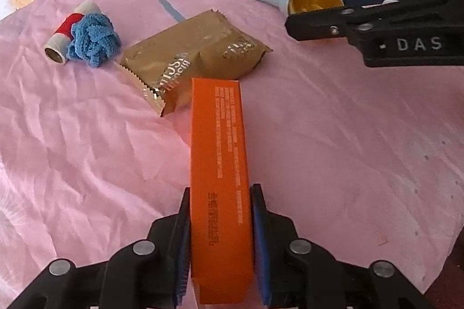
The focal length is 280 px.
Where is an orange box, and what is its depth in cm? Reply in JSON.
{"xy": [218, 181], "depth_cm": 10.7}
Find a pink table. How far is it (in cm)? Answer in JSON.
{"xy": [332, 136], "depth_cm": 14.6}
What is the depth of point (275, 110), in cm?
15.6
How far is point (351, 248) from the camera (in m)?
0.11
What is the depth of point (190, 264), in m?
0.09
